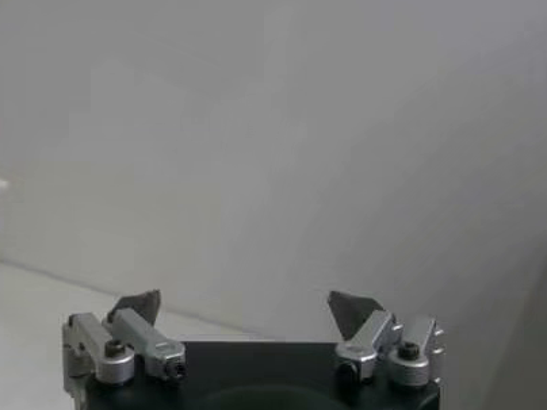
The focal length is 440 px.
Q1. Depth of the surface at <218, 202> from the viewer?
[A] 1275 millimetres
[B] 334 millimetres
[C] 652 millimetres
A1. C

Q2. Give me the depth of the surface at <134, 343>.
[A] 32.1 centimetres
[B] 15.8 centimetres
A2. B

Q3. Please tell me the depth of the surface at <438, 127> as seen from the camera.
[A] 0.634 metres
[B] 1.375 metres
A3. A

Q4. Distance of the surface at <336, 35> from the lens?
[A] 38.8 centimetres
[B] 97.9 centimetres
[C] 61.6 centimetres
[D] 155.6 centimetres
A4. C

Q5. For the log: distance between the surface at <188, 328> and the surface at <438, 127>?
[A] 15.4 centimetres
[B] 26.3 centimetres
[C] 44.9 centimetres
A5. C

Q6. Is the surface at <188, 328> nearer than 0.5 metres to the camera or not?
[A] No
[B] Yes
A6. A

